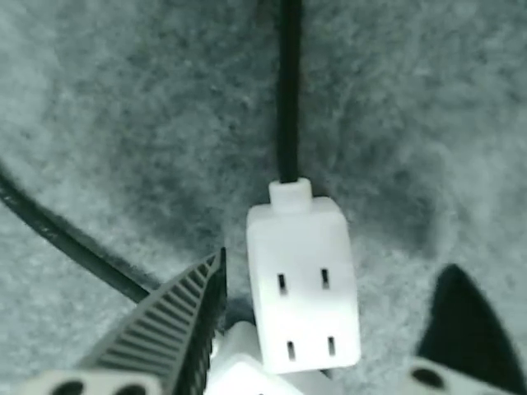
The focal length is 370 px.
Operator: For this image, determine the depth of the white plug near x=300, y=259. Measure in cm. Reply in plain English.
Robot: Close to 10.2 centimeters.
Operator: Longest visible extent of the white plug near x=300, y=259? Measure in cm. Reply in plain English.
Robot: around 5.7 centimeters
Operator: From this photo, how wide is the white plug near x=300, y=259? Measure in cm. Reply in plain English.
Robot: Close to 2.9 centimeters.
